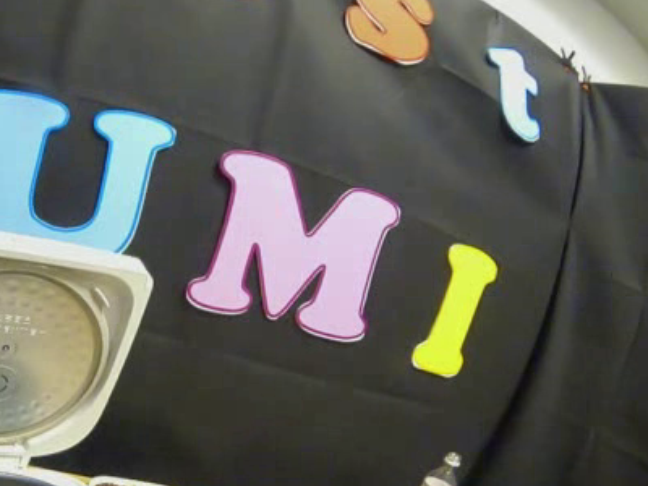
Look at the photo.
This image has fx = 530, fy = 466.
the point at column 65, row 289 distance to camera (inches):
16
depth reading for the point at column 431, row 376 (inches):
42
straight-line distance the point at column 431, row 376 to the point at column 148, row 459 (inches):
24
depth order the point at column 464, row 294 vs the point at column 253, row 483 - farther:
point at column 464, row 294
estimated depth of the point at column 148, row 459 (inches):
31
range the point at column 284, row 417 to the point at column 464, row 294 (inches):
19
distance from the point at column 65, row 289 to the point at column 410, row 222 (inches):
29
